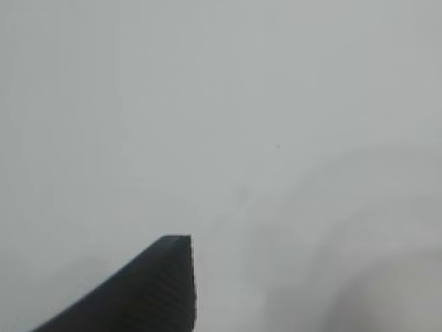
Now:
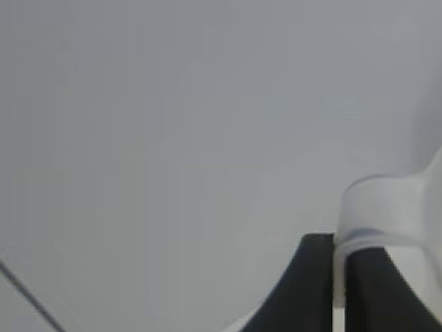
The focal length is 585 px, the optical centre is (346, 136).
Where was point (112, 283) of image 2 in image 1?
out of view
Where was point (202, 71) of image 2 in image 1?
out of view
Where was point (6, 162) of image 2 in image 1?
out of view
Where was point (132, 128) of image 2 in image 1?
out of view
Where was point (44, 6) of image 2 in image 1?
out of view
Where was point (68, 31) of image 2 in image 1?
out of view
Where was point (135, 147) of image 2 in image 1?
out of view
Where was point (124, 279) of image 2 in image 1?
out of view
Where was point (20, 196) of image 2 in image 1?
out of view
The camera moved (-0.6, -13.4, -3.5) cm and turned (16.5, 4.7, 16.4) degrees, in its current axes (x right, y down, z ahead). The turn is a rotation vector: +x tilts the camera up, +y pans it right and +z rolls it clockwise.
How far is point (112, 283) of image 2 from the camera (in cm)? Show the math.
Match in image 1: out of view, so can't triangulate
Depth: about 37.5 cm
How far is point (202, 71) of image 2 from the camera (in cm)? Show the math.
Match in image 1: out of view, so can't triangulate
Depth: about 34.7 cm
